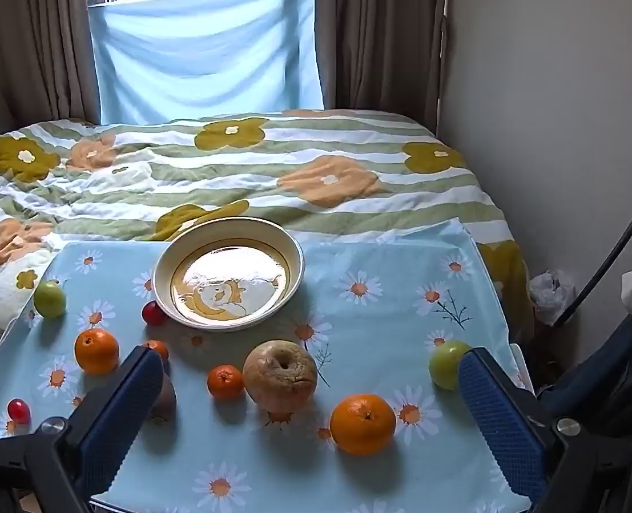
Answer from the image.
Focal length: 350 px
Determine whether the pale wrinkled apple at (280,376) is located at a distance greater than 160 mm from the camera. yes
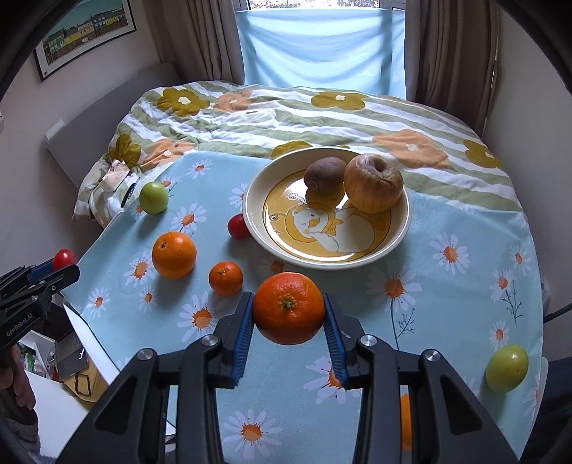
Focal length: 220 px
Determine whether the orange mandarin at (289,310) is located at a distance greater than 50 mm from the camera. yes
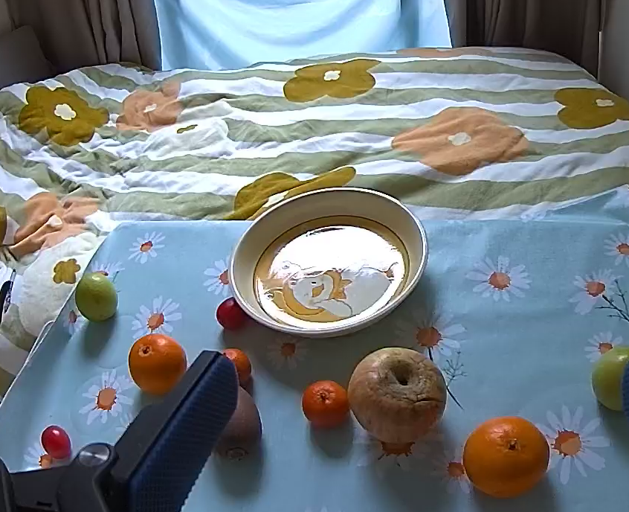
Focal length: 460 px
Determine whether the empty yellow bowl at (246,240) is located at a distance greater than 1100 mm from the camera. no
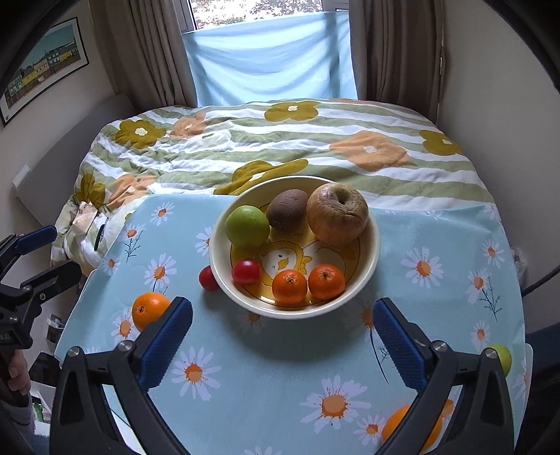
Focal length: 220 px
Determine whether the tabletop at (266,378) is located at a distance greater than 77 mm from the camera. yes
